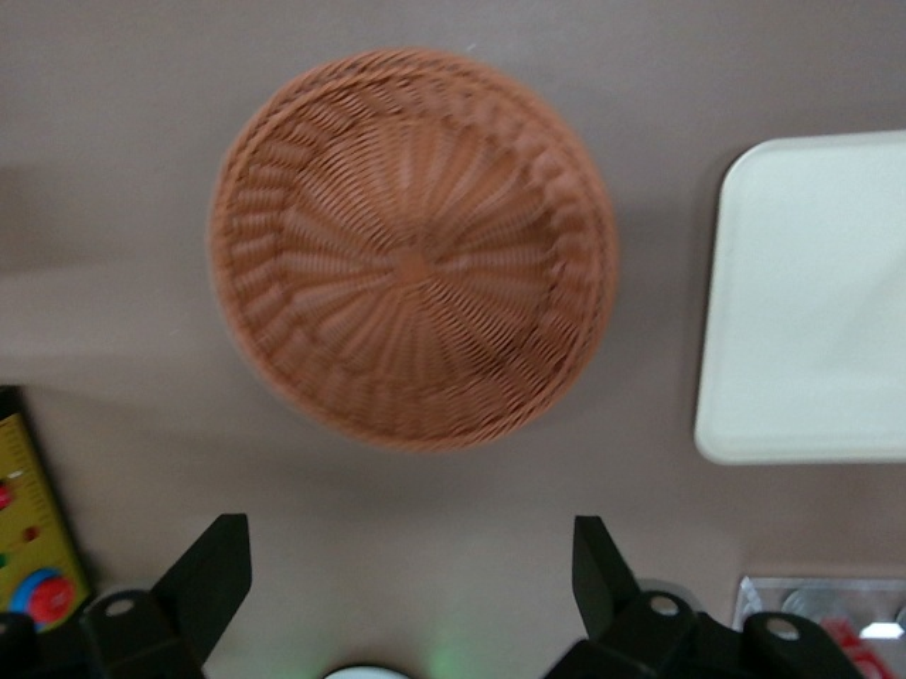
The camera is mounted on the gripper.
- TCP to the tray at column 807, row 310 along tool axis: 0.28 m.
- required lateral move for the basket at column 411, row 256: Left.
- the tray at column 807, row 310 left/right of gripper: Right.
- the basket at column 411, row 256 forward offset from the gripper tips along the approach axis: 0.29 m.
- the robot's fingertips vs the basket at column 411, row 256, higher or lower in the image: Lower.
